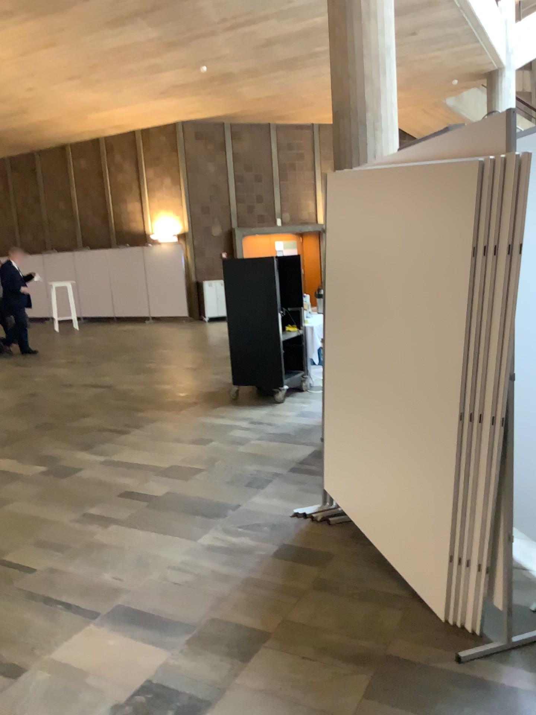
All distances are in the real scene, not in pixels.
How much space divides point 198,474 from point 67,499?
2.92 feet

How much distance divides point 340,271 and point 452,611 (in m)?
1.61

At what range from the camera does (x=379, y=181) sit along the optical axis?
253cm

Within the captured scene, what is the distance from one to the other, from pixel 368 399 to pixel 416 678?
1.20 m

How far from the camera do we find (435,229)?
220 cm

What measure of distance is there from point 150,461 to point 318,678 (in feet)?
8.77

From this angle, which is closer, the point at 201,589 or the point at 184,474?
the point at 201,589

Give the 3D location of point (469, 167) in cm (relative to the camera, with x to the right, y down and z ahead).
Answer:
(67, -63, 199)

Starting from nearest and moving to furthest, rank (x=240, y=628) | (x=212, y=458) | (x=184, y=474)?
(x=240, y=628)
(x=184, y=474)
(x=212, y=458)

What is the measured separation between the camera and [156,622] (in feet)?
8.29

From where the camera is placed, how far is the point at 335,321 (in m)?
3.09

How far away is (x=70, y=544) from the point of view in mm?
3297

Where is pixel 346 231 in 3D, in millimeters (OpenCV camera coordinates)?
(372, -596, 2855)

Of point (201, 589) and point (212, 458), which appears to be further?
point (212, 458)

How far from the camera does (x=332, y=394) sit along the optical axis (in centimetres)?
322

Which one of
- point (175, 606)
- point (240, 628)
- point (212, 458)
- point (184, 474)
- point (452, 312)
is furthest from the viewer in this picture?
point (212, 458)

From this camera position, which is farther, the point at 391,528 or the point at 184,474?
the point at 184,474

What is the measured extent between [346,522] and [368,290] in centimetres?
135

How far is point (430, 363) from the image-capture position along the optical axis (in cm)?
232

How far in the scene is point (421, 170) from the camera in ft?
7.32

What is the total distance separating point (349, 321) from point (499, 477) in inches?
43.8

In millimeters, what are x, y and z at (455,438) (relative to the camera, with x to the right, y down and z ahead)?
(696, 311, 2217)

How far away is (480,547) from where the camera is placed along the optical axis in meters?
2.25
